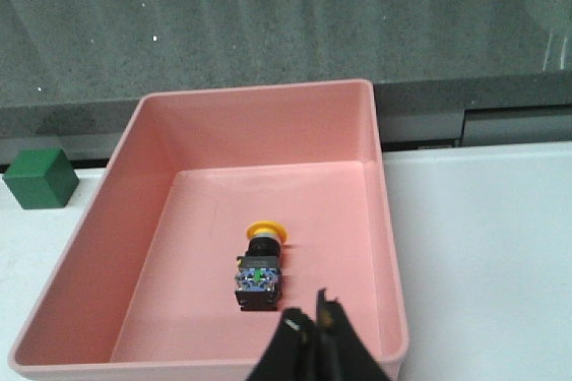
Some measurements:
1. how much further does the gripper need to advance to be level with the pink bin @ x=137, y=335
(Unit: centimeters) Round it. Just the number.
26
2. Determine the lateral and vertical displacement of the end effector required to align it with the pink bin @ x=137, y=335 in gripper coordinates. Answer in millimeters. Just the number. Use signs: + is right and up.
(-146, -180)
